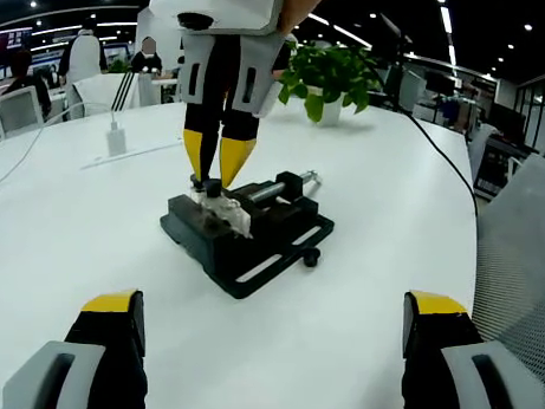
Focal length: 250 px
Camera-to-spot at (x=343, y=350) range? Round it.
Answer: Around 15 centimetres
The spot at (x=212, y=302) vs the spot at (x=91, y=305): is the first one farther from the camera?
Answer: Yep
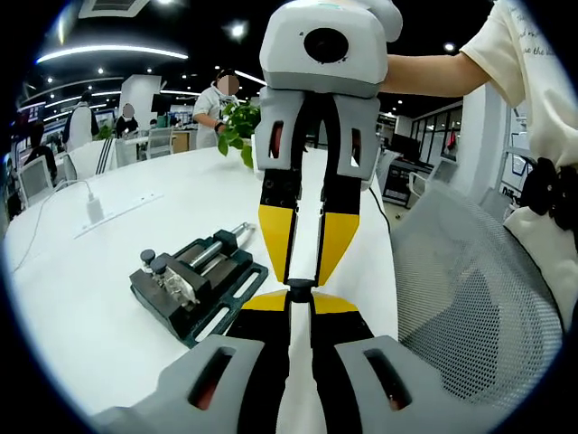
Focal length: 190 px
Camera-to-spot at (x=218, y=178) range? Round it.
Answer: Around 63 centimetres
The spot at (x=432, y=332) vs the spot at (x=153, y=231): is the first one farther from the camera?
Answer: Nope
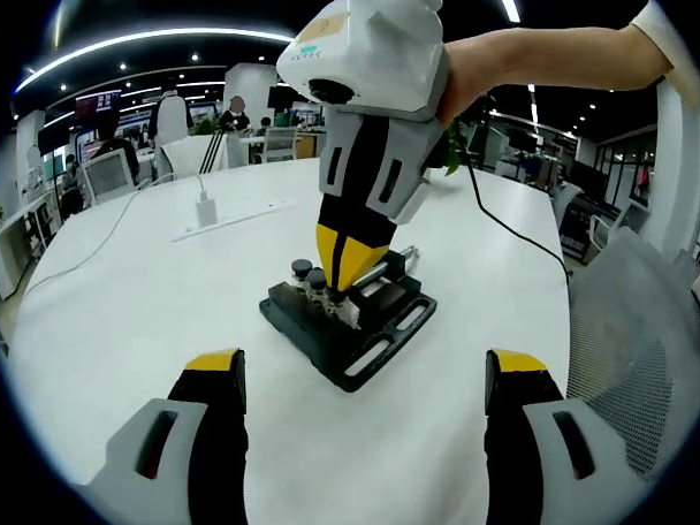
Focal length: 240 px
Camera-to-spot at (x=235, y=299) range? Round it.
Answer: Around 26 centimetres
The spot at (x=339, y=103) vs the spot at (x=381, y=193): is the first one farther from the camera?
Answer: Nope
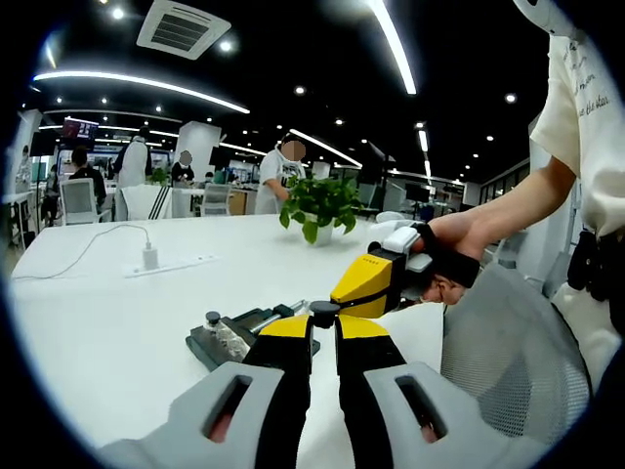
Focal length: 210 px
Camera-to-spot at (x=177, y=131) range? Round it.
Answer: Around 447 centimetres
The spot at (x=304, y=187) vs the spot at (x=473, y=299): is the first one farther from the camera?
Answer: Yep
